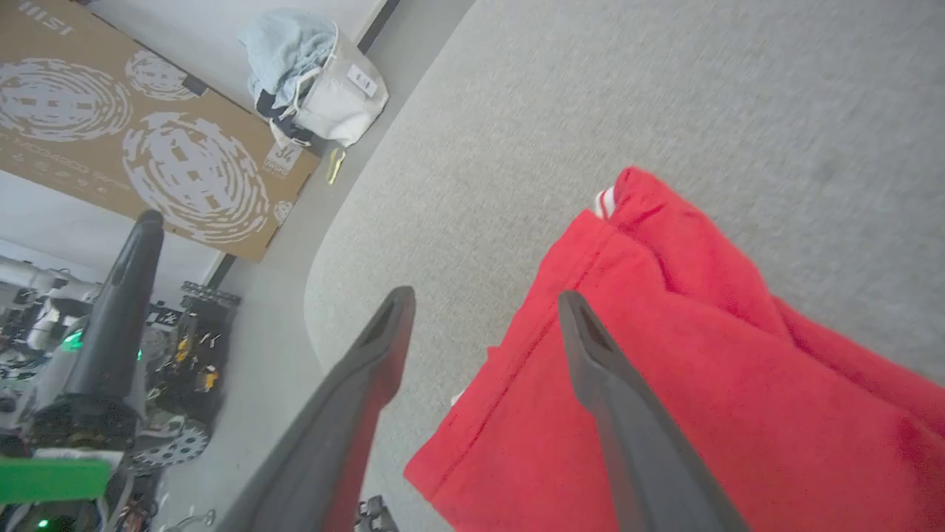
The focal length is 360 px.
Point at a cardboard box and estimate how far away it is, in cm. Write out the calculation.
Location: (122, 135)
Edges: (111, 210), (166, 61)
Size in the image = sqrt((166 - 111)^2 + (210 - 61)^2) = 159 px
Actual size ≈ 51.6 cm
Depth = focal length * actual size / size in the image = 360 * 51.6 / 159 = 116.8 cm
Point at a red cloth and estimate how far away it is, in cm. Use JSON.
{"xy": [812, 422], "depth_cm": 10.8}
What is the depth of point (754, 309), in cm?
12.5
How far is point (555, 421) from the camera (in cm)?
14.7
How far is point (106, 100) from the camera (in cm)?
105.6
